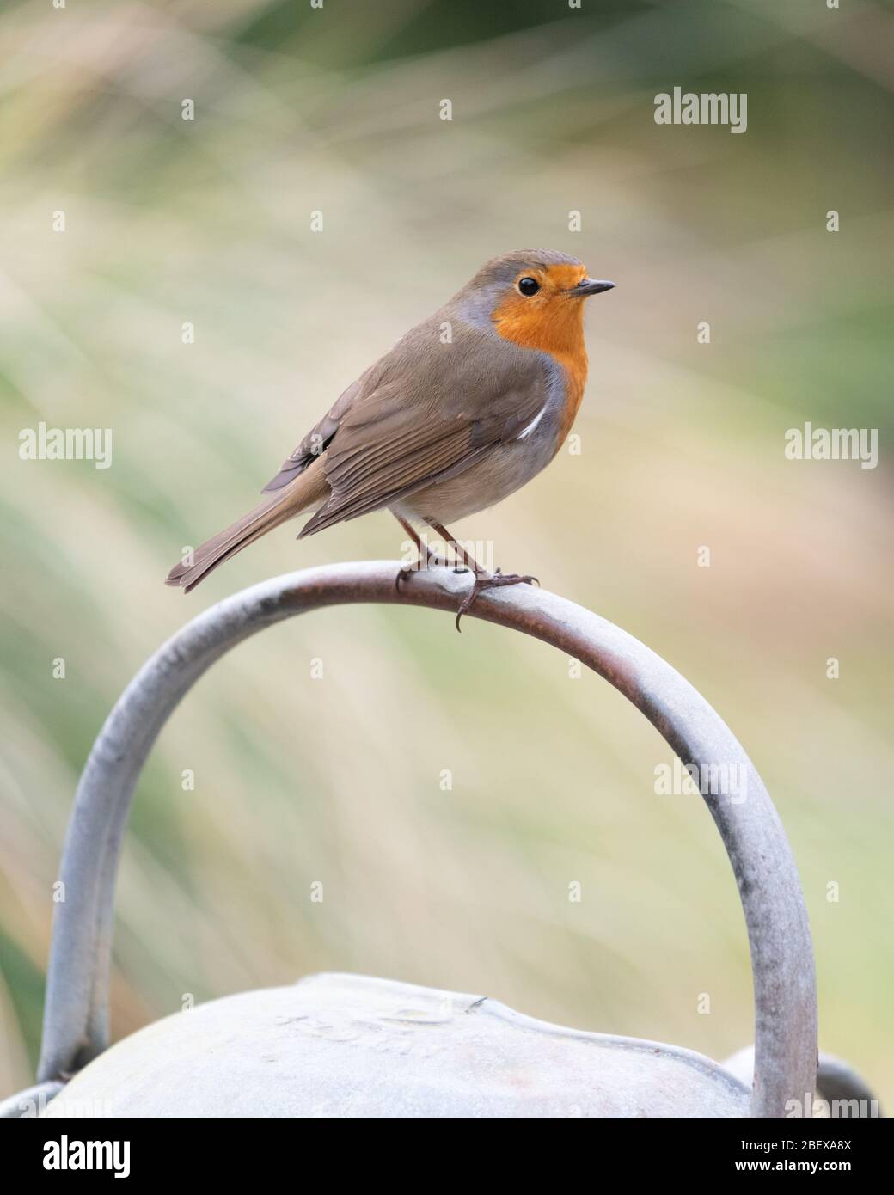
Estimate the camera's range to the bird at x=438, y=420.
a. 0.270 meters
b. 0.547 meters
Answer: b
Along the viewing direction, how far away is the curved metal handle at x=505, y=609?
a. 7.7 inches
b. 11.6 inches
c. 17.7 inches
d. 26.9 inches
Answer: c
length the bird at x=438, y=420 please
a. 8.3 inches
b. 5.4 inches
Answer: b
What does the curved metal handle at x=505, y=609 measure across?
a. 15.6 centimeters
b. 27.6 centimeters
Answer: a
